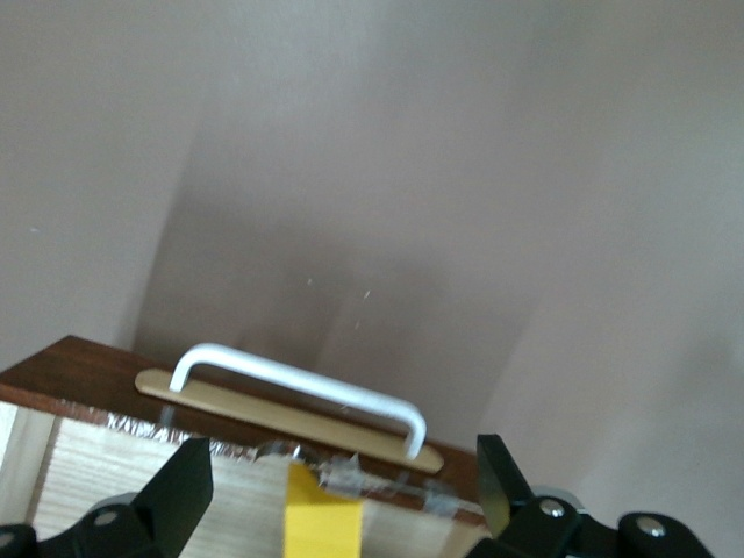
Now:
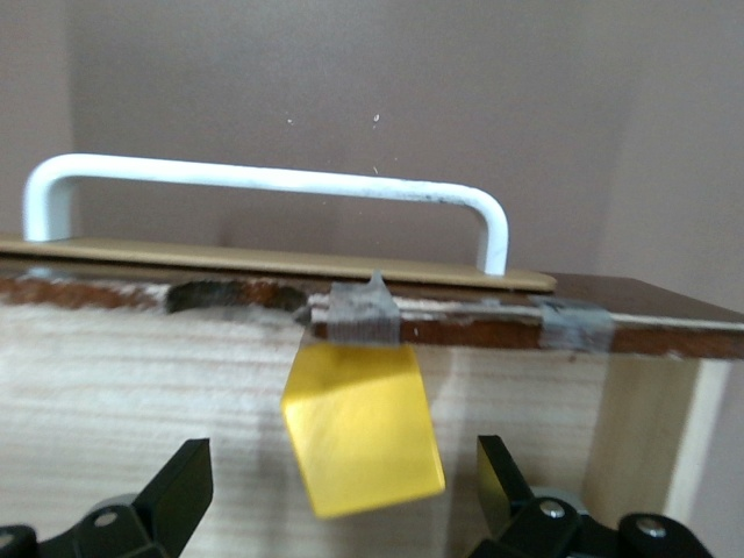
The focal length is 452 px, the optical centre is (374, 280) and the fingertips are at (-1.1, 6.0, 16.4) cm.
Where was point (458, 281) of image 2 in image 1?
[392, 460]
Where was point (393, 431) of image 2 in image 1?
[338, 531]
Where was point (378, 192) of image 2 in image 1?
[364, 406]
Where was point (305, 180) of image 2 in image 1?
[328, 391]
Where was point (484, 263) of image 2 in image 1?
[407, 450]
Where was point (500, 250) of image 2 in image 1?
[417, 446]
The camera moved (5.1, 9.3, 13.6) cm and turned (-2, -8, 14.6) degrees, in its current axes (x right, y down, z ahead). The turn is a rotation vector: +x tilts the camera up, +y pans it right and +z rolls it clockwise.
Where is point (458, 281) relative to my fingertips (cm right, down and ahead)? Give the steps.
Same point in image 1: (392, 460)
Lens distortion: small
Corrected for the turn = (392, 460) rotated by (2, 8, -14.6) degrees = (498, 427)
Disparity in y = 427 - 281 = 146 px
Pixels from centre = 427 - 280 = 147 px
Depth = (focal length × move down - pixels from centre × move ahead) / disparity = (452 × 9.3 - 147 × 13.6) / 146 = (4203.6 - 1999.2) / 146 = 2204.4 / 146 = 15.1 cm
Right of the camera = (x - centre x) × depth / focal length = (458 - 374) × 15.1 / 452 = 2.8 cm
Down from the camera = (y - centre y) × depth / focal length = (281 - 280) × 15.1 / 452 = 0.0 cm
Offset = (right, down, depth) - fingertips = (2.8, 0.0, 15.1) - (-1.1, 6.0, 16.4) = (3.9, -6.0, -1.3) cm
Between the fingers? no
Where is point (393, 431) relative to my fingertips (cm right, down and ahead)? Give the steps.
Same point in image 1: (338, 531)
Lens distortion: small
Corrected for the turn = (338, 531) rotated by (2, 8, -14.6) degrees = (462, 506)
Disparity in y = 506 - 431 = 75 px
Pixels from centre = 506 - 280 = 226 px
Depth = (focal length × move down - pixels from centre × move ahead) / disparity = (452 × 9.3 - 226 × 13.6) / 75 = (4203.6 - 3073.6) / 75 = 1130 / 75 = 15.1 cm
Right of the camera = (x - centre x) × depth / focal length = (393 - 374) × 15.1 / 452 = 0.6 cm
Down from the camera = (y - centre y) × depth / focal length = (431 - 280) × 15.1 / 452 = 5.0 cm
Offset = (right, down, depth) - fingertips = (0.6, 5.0, 15.1) - (-1.1, 6.0, 16.4) = (1.7, -1.0, -1.3) cm
Between the fingers? maybe
